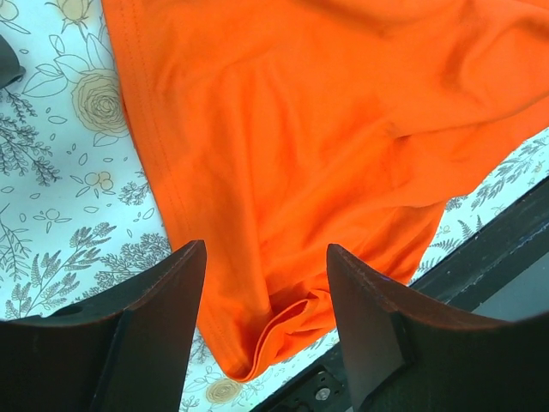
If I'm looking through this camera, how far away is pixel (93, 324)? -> Around 2.3 inches.
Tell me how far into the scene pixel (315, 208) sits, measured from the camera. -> It's 11.4 inches away.
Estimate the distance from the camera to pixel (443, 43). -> I'd say 10.2 inches.
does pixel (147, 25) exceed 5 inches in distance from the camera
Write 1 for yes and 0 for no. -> 1
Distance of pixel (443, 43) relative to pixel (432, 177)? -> Estimated: 4.2 inches.
